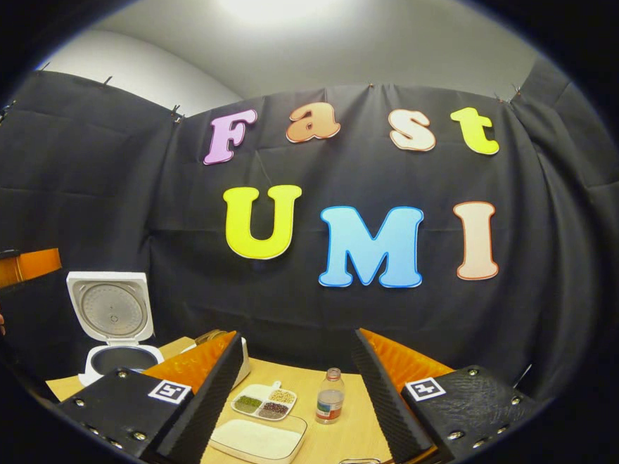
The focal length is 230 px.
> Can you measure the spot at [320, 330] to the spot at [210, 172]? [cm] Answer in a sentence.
A straight line from the spot at [320, 330] to the spot at [210, 172] would be 87.3 cm long.
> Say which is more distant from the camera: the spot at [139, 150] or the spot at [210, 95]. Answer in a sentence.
From the camera's viewpoint, the farther of the spot at [139, 150] and the spot at [210, 95] is the spot at [210, 95].
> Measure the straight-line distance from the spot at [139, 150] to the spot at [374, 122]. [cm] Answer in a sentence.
Measured point to point, the spot at [139, 150] and the spot at [374, 122] are 116.9 cm apart.
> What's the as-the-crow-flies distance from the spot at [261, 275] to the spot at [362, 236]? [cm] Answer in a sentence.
A string stretched from the spot at [261, 275] to the spot at [362, 236] would measure 39.7 cm.
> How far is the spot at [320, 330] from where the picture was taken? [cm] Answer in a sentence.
The picture puts the spot at [320, 330] at a depth of 72.6 cm.
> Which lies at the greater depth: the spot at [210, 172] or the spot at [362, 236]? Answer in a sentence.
In terms of distance to the camera, between the spot at [210, 172] and the spot at [362, 236] the larger belongs to the spot at [210, 172].
